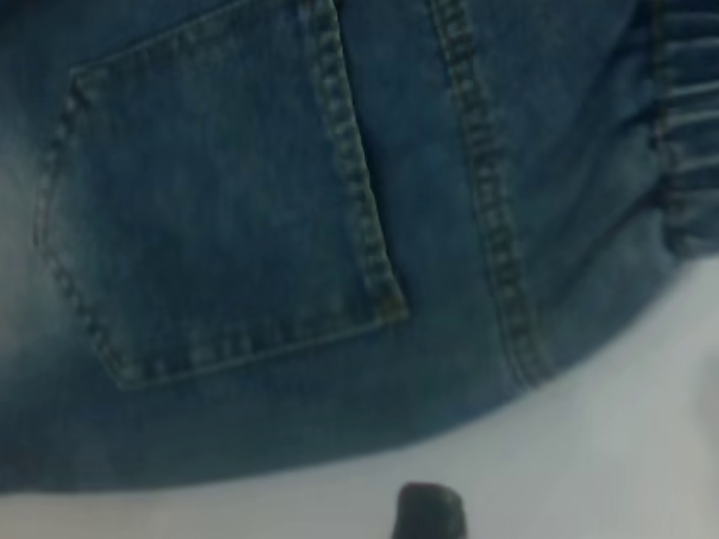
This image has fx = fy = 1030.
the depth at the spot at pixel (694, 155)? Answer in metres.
Depth: 0.280 metres.
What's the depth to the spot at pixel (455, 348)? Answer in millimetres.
The depth is 316 millimetres.
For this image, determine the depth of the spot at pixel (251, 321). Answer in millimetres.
The spot at pixel (251, 321) sits about 343 millimetres away.
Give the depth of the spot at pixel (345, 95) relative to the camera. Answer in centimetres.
Roughly 32.8 centimetres from the viewpoint.
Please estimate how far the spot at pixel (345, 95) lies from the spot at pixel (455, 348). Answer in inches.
That's roughly 3.4 inches.
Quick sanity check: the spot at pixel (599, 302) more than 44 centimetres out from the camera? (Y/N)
N
